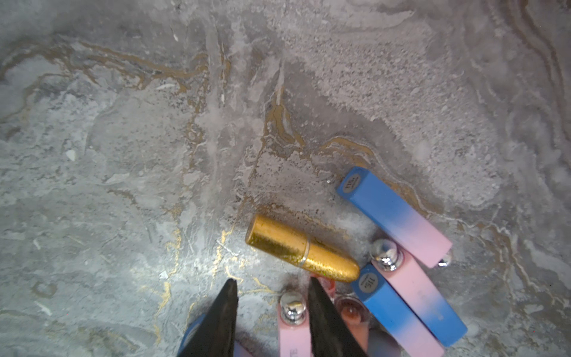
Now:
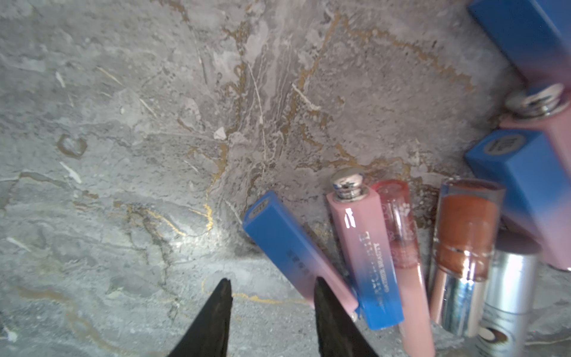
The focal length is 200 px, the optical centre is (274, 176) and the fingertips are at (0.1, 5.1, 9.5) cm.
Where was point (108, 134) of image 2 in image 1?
[74, 280]
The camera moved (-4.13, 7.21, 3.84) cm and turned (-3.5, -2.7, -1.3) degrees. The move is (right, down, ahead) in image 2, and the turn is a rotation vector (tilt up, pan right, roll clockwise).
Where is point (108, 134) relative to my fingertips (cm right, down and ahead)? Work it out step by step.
In image 1: (74, 280)
Lens distortion: small, but non-square pixels can throw off triangulation
Depth by eye ≈ 10.1 cm
Right of the camera = (x - centre x) × depth / focal length = (108 - 274) × 10.1 / 200 = -8.4 cm
Down from the camera = (y - centre y) × depth / focal length = (134 - 176) × 10.1 / 200 = -2.1 cm
Offset = (right, down, depth) - fingertips = (-8.4, -2.1, 10.1) - (0.1, 5.1, 9.5) = (-8.5, -7.2, 0.6) cm
Between the fingers? no
